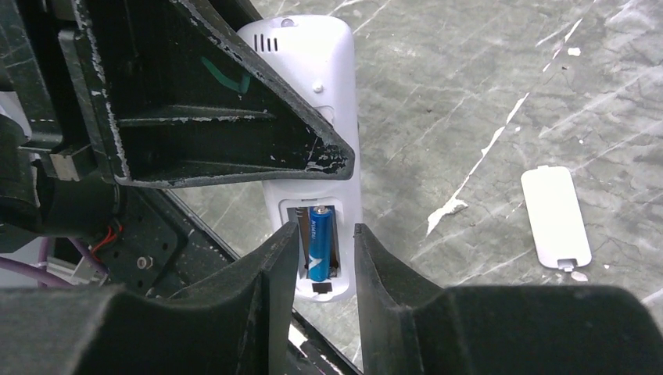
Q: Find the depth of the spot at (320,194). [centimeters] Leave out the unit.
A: 14.4
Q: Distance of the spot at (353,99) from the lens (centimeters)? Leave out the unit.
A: 13.0
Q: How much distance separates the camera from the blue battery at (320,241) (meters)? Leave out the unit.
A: 0.153
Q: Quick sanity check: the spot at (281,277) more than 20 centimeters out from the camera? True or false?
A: false
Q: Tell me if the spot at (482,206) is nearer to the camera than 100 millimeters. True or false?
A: false
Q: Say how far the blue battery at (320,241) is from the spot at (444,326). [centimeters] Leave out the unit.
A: 12.3
